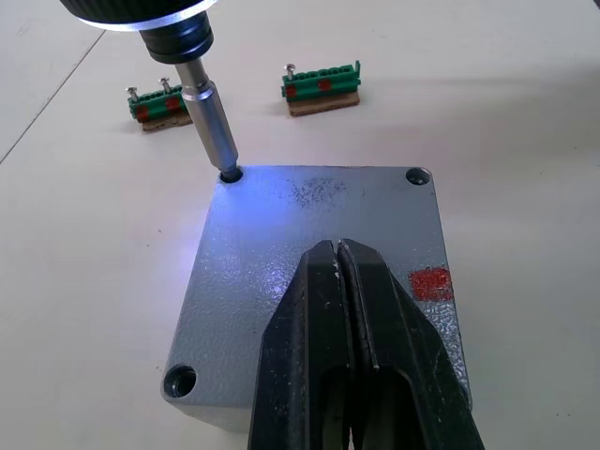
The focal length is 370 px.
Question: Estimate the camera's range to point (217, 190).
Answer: 12.7 cm.

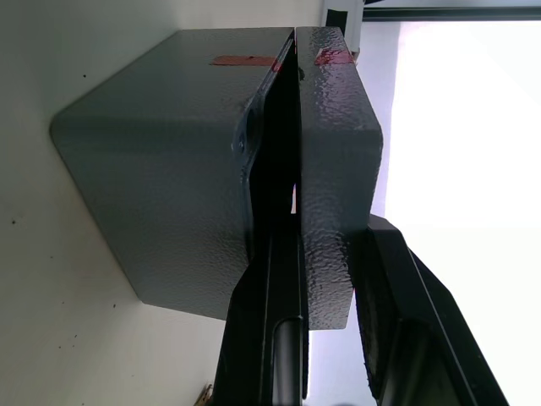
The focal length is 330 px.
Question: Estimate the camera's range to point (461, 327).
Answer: 6.0 cm.

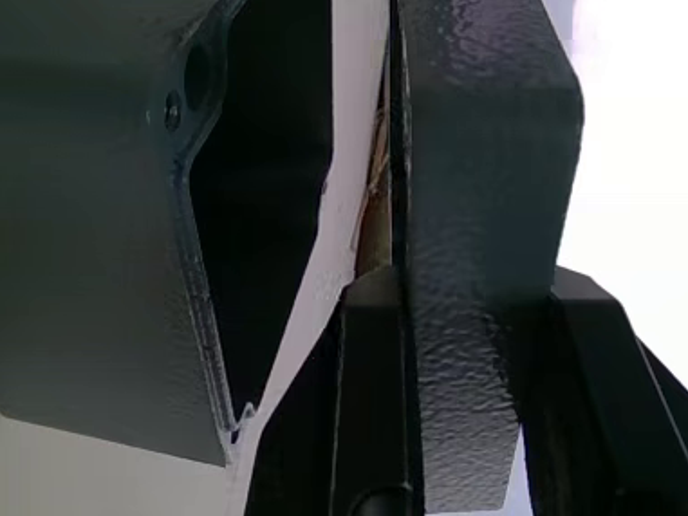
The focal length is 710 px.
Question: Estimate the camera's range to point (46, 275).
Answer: 9.1 cm.

